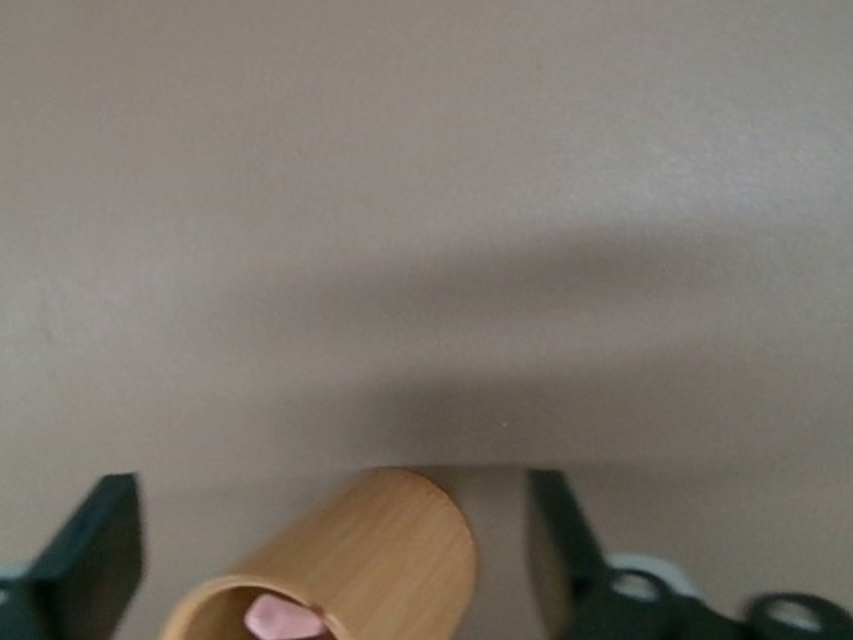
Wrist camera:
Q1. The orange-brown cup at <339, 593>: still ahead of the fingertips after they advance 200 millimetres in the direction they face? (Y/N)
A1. N

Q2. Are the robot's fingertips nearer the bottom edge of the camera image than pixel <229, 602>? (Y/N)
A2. N

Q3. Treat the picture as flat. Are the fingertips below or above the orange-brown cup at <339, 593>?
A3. above

